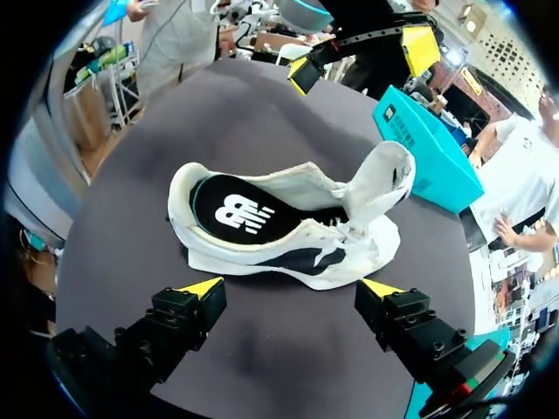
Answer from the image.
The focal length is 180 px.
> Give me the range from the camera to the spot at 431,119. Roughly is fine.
49 centimetres
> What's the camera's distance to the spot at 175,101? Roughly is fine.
33 centimetres
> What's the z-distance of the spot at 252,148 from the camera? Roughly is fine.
30 centimetres
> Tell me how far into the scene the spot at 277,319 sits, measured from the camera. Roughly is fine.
19 centimetres
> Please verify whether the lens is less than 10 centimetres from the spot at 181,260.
no
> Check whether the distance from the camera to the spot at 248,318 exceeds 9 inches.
no
